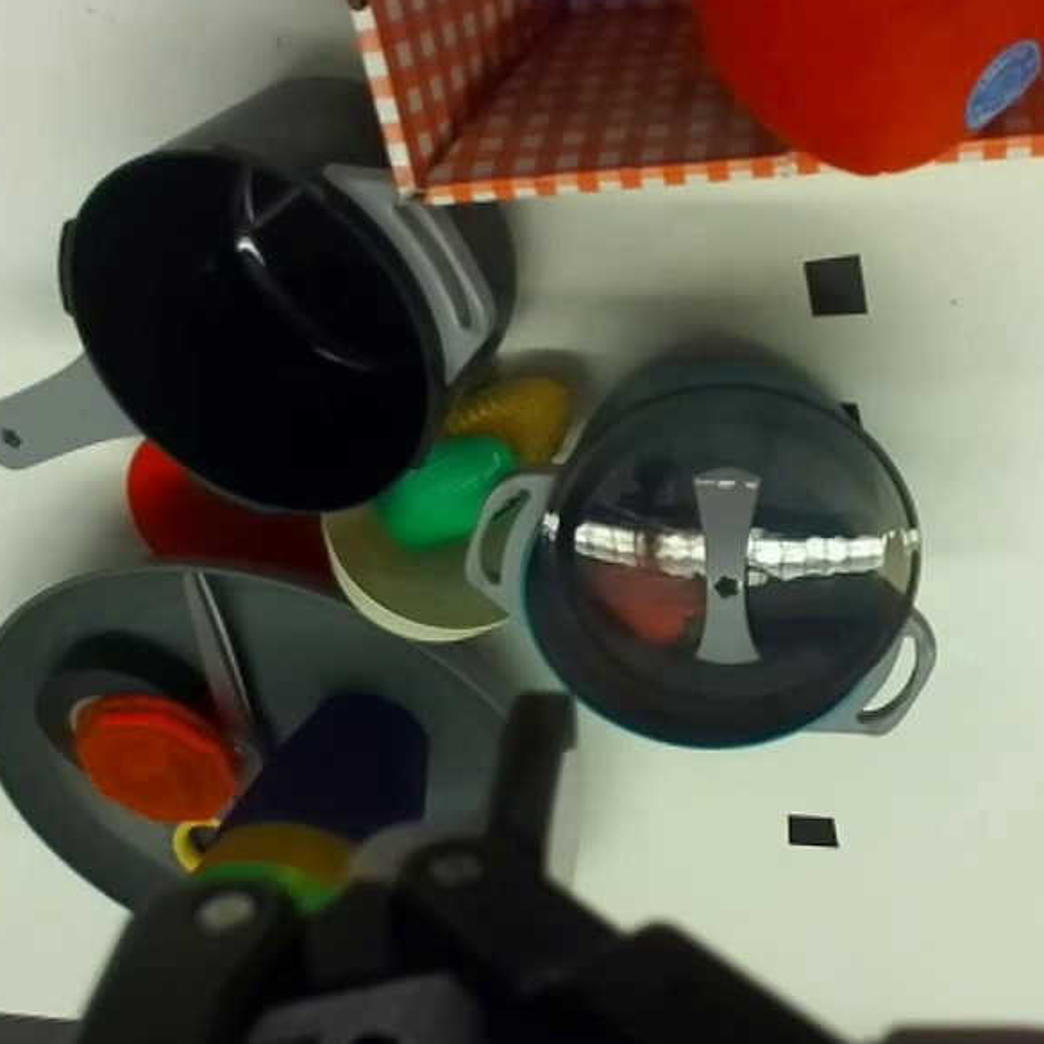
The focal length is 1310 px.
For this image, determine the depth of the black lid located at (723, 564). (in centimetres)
about 38.1 cm
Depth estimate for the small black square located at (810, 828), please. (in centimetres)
about 57.7 cm
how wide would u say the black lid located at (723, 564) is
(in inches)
about 4.4 in
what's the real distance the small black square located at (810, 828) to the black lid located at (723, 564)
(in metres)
about 0.232 m
